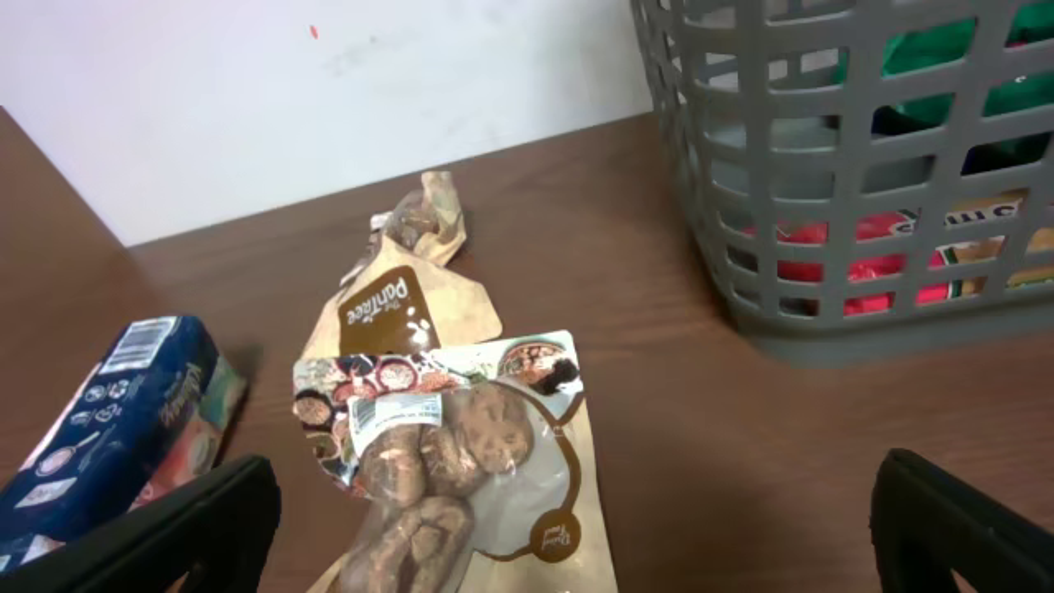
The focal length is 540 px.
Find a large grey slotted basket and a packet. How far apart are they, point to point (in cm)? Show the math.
Large grey slotted basket: pixel (774, 167), depth ≈ 19.7 cm
Packet: pixel (458, 445), depth ≈ 25.8 cm
Gap across the image ≈ 17.3 cm
Depth gap = 25.8 - 19.7 = 6.1 cm
Straight-line distance = √(gap across the image² + depth gap²) = √(17.3² + 6.1²) = 18.3 cm
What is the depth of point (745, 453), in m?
0.26
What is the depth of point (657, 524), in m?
0.24
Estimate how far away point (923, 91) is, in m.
0.17
